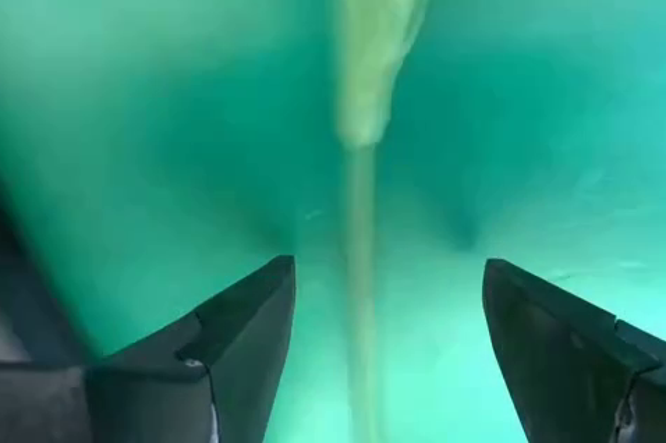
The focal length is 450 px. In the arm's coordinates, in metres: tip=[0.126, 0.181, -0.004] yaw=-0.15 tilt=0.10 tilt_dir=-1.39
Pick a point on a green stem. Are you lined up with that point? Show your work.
Green stem: pixel (358, 192)
Where the gripper would land: (389, 259)
Error right in the picture ~ -0.008 m
Error up in the picture ~ 0.019 m
Picture right, in the arm's axes = (cos(yaw), sin(yaw)) = (cos(-0.15), sin(-0.15)) = (0.989, -0.149)
Picture up, in the arm's axes = (-sin(yaw), cos(yaw)) = (0.149, 0.989)
Move = error right * picture right + error up * picture up = -0.008 * (0.989, -0.149) + 0.019 * (0.149, 0.989) = (-0.005, 0.020) m
Target = tip + move = (0.126, 0.181) + (-0.005, 0.020) = (0.121, 0.201) m
Length of the move = sqrt((-0.005)**2 + 0.020**2) = 0.021 m
Lined up (within 0.02 m)? 0.021 >= 0.02, so no
